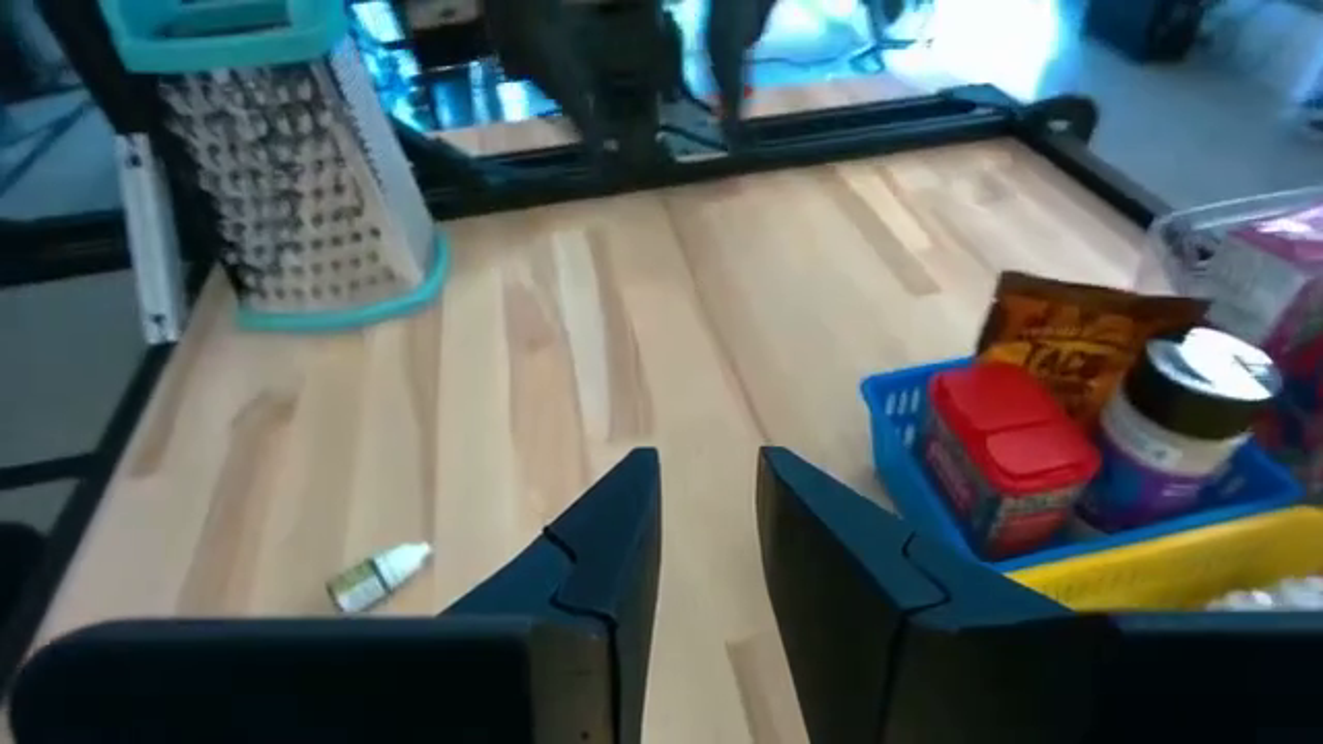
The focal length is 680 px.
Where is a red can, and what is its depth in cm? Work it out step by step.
Position in the image: (1007, 451)
Edge pixels: (963, 369), (1054, 533)
Apparent size = sqrt((1054 - 963)**2 + (533 - 369)**2) = 188 px
Actual size ~ 7.7 cm
Depth = focal length * actual size / apparent size = 680 * 7.7 / 188 = 27.9 cm
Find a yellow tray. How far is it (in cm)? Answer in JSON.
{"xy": [1173, 571], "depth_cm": 27.4}
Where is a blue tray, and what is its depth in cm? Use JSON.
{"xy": [1255, 486], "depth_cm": 28.8}
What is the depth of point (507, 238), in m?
0.559
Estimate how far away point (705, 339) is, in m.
0.453
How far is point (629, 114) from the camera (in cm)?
57.0
